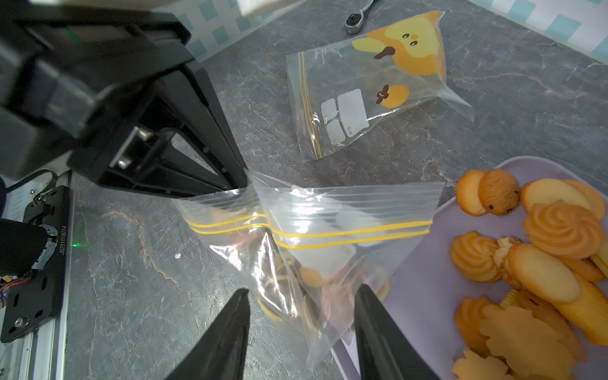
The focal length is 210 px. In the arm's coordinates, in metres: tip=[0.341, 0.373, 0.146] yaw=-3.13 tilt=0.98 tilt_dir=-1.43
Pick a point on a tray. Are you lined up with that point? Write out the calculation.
Tray: at (427, 279)
Spot straight below the gripper: (324, 308)
Error right in the picture ~ 0.099 m
Error up in the picture ~ 0.024 m
Picture right, in the arm's axes = (cos(yaw), sin(yaw)) = (cos(-3.13), sin(-3.13)) = (-1.000, -0.012)
Picture up, in the arm's axes = (-sin(yaw), cos(yaw)) = (0.012, -1.000)
Move = error right * picture right + error up * picture up = 0.099 * (-1.000, -0.012) + 0.024 * (0.012, -1.000) = (-0.099, -0.025) m
New position = tip + move = (0.341, 0.373) + (-0.099, -0.025) = (0.242, 0.348) m
Length of the move = sqrt((-0.099)**2 + (-0.025)**2) = 0.102 m
Lined up (within 0.02 m)? 0.102 >= 0.02, so no
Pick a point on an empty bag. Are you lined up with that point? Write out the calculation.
Empty bag: at (362, 92)
Spot straight below the gripper: (324, 308)
Error right in the picture ~ 0.061 m
Error up in the picture ~ 0.215 m
Picture right, in the arm's axes = (cos(yaw), sin(yaw)) = (cos(-3.13), sin(-3.13)) = (-1.000, -0.012)
Picture up, in the arm's axes = (-sin(yaw), cos(yaw)) = (0.012, -1.000)
Move = error right * picture right + error up * picture up = 0.061 * (-1.000, -0.012) + 0.215 * (0.012, -1.000) = (-0.058, -0.216) m
New position = tip + move = (0.341, 0.373) + (-0.058, -0.216) = (0.283, 0.157) m
Length of the move = sqrt((-0.058)**2 + (-0.216)**2) = 0.224 m
Lined up (within 0.02 m)? 0.224 >= 0.02, so no
